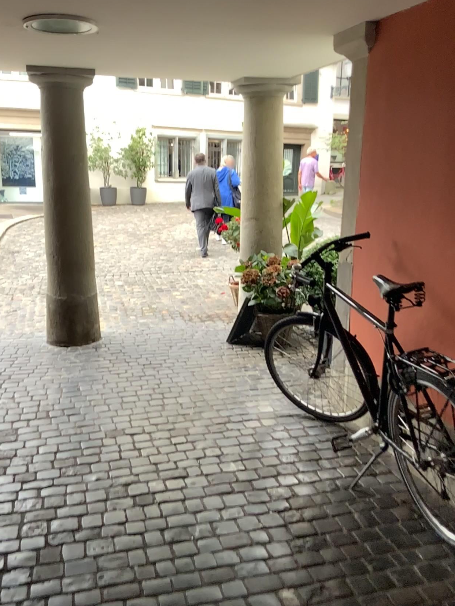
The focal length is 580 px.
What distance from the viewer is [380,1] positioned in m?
2.55

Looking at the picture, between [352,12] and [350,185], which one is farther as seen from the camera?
[350,185]

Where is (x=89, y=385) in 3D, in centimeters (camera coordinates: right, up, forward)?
(-94, -56, 394)

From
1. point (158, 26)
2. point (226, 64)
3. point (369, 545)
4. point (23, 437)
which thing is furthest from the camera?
point (226, 64)

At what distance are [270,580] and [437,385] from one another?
915 mm

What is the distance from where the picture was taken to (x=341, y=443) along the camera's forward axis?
307 cm

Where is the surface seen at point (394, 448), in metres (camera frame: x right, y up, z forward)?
(0.73, -0.64, 2.56)

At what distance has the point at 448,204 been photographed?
248 cm

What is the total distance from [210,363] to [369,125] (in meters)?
2.13

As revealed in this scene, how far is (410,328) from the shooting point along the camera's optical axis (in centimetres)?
274

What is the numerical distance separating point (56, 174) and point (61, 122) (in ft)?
1.30

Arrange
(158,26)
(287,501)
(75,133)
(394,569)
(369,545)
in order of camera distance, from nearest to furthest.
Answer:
(394,569)
(369,545)
(287,501)
(158,26)
(75,133)

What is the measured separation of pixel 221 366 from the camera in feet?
14.3

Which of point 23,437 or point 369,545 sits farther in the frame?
point 23,437

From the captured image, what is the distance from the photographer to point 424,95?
2.59 m

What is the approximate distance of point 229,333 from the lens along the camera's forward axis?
193 inches

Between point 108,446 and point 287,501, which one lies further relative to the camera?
point 108,446

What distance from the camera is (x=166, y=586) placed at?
2031mm

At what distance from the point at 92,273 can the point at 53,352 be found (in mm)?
754

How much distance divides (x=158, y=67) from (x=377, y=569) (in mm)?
3349

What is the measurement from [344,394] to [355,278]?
74 cm

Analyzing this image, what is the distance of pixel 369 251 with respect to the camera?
10.2ft

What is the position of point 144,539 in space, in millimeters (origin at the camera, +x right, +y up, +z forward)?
(-327, -930, 2285)
